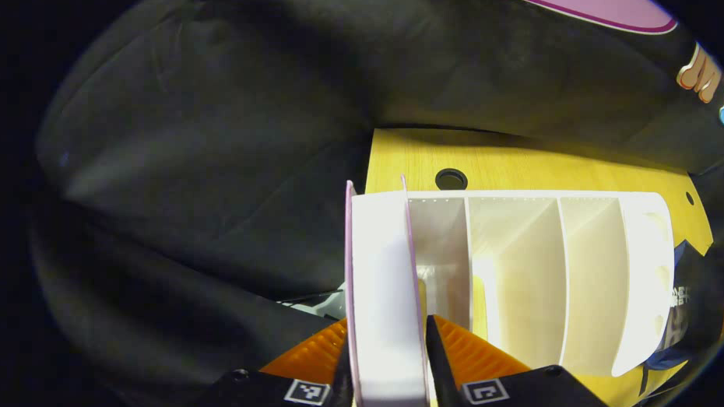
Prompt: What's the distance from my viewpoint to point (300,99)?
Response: The z-distance from the camera to point (300,99) is 288 millimeters.

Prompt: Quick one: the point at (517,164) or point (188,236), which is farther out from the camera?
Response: Comparing point (188,236) with the point at (517,164), the object at greater depth is the point at (517,164).

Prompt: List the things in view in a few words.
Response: Gripper fingers, white compartmented object, yellow surface, black material

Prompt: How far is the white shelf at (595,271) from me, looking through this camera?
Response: The camera sees the white shelf at (595,271) at a depth of 171 millimeters.

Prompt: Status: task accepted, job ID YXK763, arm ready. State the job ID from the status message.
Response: The job ID is YXK763.

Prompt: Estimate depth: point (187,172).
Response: In this image, the depth of point (187,172) is roughly 260 millimeters.

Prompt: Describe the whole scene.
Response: A gripper with orange and black fingers is around a white panel at the bottom of the view. Next to the panel is a white object divided into open compartments, above a yellow surface with a dark round spot. Black, wrinkled material surrounds them, with a bit of pink and part of a cartoon-like print at the upper right.

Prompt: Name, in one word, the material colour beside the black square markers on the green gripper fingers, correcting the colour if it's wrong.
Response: Orange

